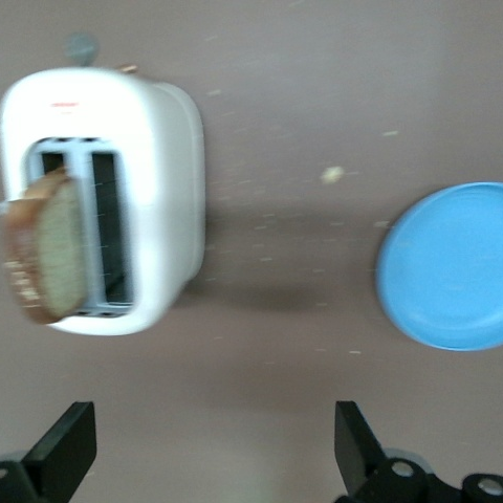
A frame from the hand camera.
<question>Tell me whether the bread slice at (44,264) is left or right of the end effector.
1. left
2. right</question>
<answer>1.</answer>
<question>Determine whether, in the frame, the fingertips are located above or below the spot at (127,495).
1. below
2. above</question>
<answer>2.</answer>
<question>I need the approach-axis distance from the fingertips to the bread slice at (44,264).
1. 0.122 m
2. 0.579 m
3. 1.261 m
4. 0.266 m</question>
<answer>1.</answer>
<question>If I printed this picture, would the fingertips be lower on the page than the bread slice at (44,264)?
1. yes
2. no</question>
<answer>1.</answer>
